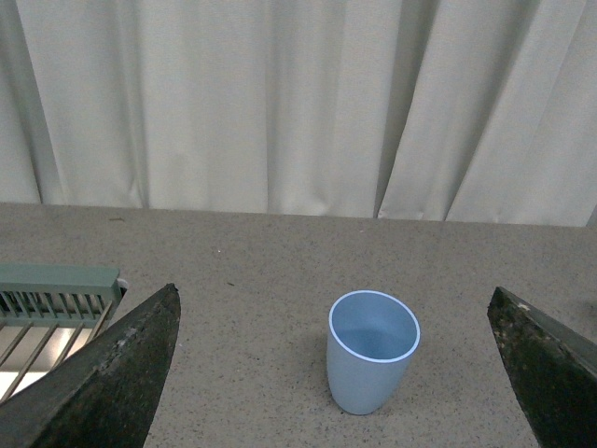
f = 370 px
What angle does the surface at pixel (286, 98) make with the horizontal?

88 degrees

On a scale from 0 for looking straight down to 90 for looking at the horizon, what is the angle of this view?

57 degrees

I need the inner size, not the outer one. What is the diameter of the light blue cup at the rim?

7 cm

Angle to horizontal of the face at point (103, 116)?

87 degrees

